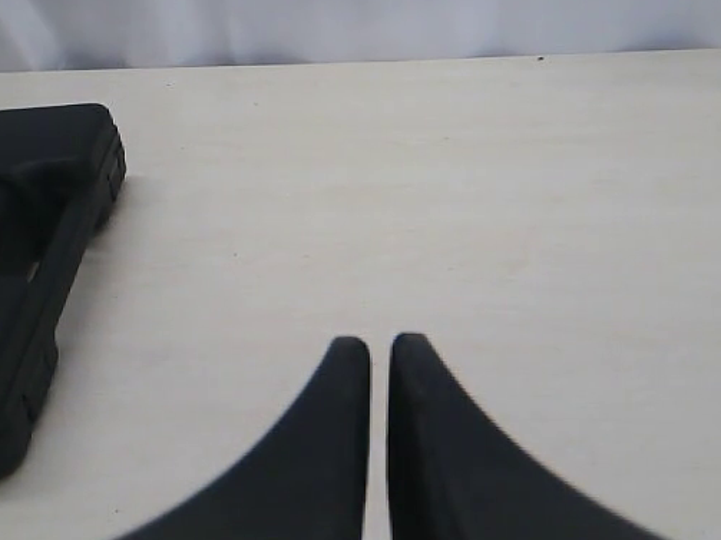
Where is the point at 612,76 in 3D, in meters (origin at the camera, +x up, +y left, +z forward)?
(0.177, -0.230, 0.640)

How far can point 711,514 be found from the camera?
29.9 centimetres

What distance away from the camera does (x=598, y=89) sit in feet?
2.03

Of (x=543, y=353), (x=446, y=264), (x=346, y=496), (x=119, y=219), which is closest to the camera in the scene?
(x=346, y=496)

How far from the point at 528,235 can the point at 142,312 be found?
24.2cm

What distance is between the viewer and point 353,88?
25.34 inches

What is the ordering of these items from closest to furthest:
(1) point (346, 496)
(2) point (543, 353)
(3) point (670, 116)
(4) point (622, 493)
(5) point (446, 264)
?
(1) point (346, 496) → (4) point (622, 493) → (2) point (543, 353) → (5) point (446, 264) → (3) point (670, 116)

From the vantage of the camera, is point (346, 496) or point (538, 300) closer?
point (346, 496)

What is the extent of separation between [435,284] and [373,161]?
0.15m

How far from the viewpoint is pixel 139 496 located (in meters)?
0.32

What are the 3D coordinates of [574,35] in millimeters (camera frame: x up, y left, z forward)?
(227, -206, 674)

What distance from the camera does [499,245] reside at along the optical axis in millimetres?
446

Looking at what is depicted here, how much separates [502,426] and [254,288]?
0.17 m

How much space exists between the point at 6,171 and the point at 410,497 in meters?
0.41

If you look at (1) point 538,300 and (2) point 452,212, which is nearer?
(1) point 538,300

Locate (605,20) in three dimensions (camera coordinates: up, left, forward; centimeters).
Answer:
(23.8, -23.3, 66.4)

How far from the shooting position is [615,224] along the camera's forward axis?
0.46m

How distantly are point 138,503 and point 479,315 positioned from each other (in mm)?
197

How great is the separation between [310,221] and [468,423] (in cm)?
39.6

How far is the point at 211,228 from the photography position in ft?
1.56

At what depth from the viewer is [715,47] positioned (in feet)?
2.23

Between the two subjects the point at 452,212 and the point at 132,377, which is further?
the point at 452,212

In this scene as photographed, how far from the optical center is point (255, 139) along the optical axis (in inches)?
22.59
